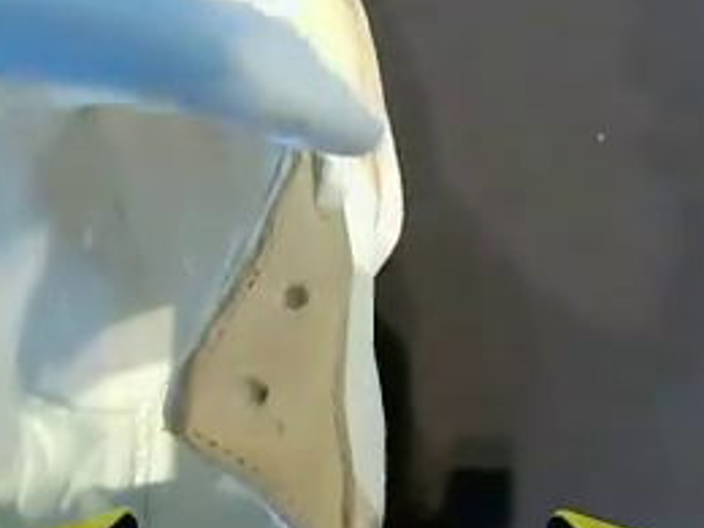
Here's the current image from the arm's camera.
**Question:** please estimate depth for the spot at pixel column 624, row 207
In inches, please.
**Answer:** 7.6 inches

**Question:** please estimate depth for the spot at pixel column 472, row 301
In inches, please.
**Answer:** 7.3 inches

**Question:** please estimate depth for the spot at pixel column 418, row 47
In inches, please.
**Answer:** 7.7 inches

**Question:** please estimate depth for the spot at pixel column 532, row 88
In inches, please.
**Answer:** 7.7 inches

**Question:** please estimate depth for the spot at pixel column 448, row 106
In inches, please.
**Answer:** 7.6 inches

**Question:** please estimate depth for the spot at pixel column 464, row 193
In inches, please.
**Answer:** 7.5 inches

